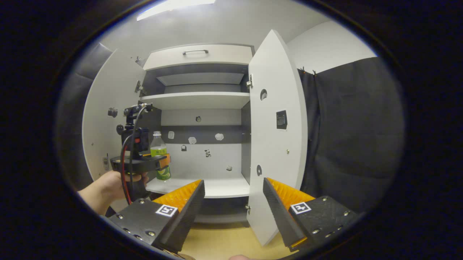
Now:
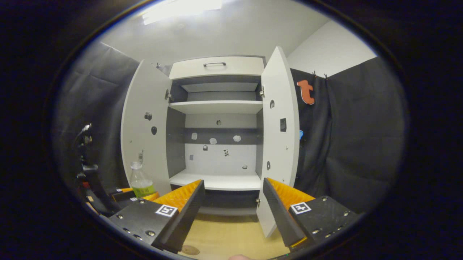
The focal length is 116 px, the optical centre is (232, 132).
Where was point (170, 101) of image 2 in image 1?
[141, 94]
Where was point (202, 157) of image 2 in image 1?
[181, 159]
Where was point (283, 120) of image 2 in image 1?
[282, 113]
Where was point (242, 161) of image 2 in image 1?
[225, 162]
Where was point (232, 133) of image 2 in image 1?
[213, 131]
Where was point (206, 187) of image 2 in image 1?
hidden
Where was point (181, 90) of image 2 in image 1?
[158, 84]
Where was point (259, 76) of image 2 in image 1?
[246, 65]
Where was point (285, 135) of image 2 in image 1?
[286, 131]
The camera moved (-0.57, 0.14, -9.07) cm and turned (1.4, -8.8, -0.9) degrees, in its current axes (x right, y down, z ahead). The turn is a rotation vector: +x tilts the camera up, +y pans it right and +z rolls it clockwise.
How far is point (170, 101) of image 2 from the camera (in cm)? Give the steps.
In image 1: (141, 94)
Lens distortion: too large to triangulate
Depth by eye ≈ 51.8 cm
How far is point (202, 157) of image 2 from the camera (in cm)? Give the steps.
In image 1: (181, 159)
Lens distortion: too large to triangulate
Depth by eye ≈ 74.8 cm
